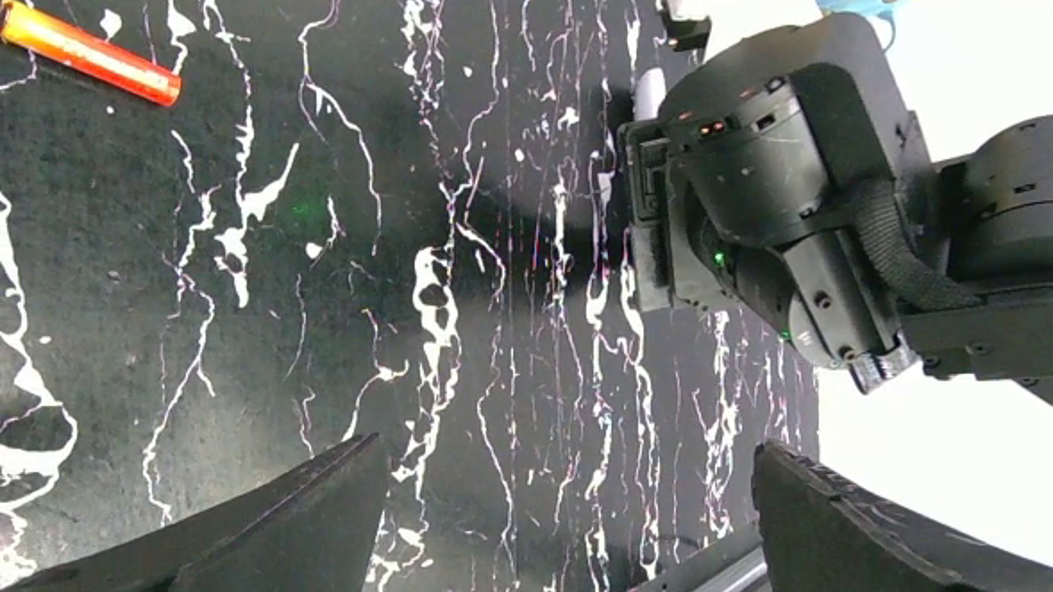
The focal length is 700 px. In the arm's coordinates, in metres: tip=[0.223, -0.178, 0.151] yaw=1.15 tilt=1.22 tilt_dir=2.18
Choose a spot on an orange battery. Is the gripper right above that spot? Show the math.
Orange battery: pixel (77, 52)
Spot straight below the gripper: (221, 430)
Gap right in the picture ≈ -0.051 m
Gap up in the picture ≈ 0.105 m
Picture right, in the arm's axes = (cos(yaw), sin(yaw)) = (cos(1.15), sin(1.15)) = (0.408, 0.913)
Picture up, in the arm's axes = (-sin(yaw), cos(yaw)) = (-0.913, 0.408)
Move = gap right * picture right + gap up * picture up = -0.051 * (0.408, 0.913) + 0.105 * (-0.913, 0.408) = (-0.117, -0.004) m
New position = tip + move = (0.223, -0.178) + (-0.117, -0.004) = (0.106, -0.182) m
Distance to move = sqrt((-0.117)^2 + (-0.004)^2) = 0.117 m
Lined up (within 0.02 m)? 0.117 >= 0.02, so no
